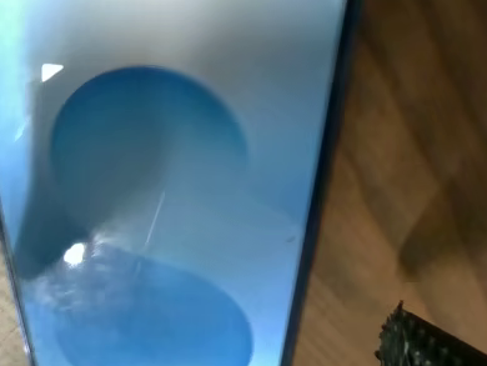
### My fingers vs the phone: how far apart, left to right, in centimetres?
Left 0.5 centimeters

### Up or down, going by the wrist camera, to point the end effector at the phone?
Up

### From the fingertips, how far forward (along the gripper axis) is the phone, in centimetres?
Approximately 1.1 centimeters

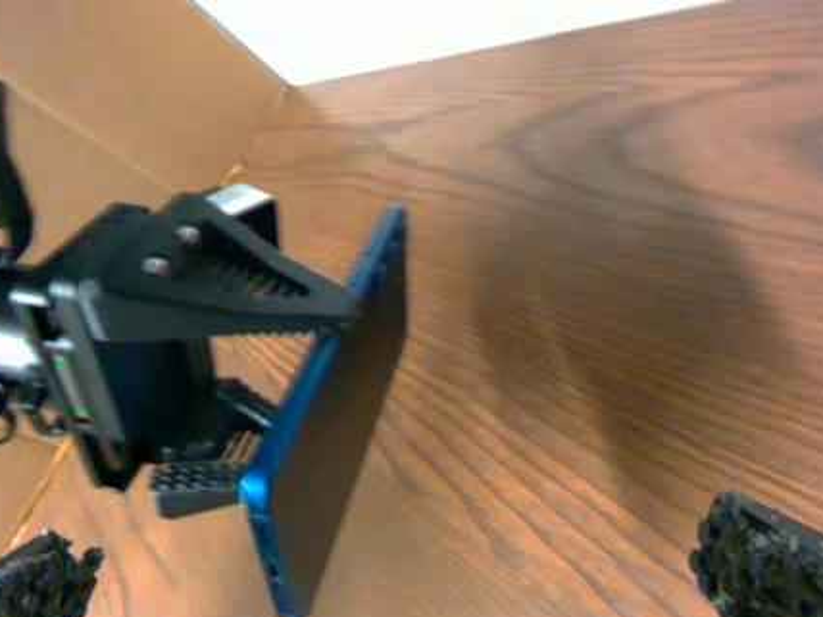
### My fingers vs the phone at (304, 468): how far apart, left to right, in centimetres?
Left 1.8 centimeters

### From the fingertips, how far forward (along the gripper axis) is the phone, in centimetres?
Approximately 7.4 centimeters

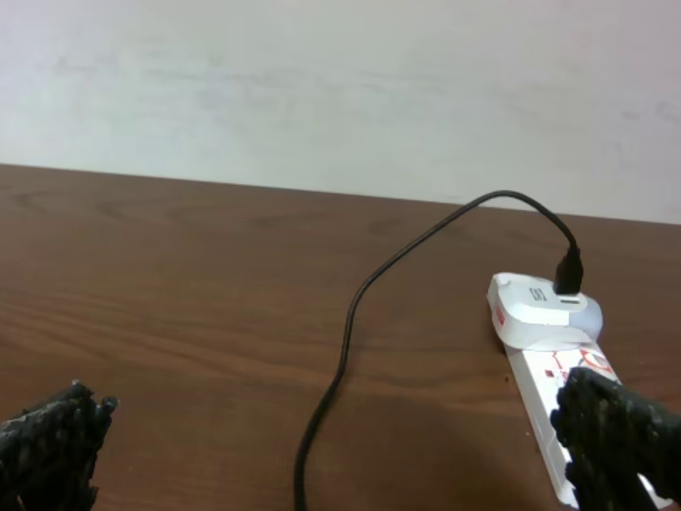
### My fingers vs the white adapter at (548, 324): how far apart, left to right, in centimetres?
Right 15.8 centimeters

### From the fingertips, how far forward (along the gripper axis) is the white adapter at (548, 324), in centimetres?
Approximately 19.5 centimeters

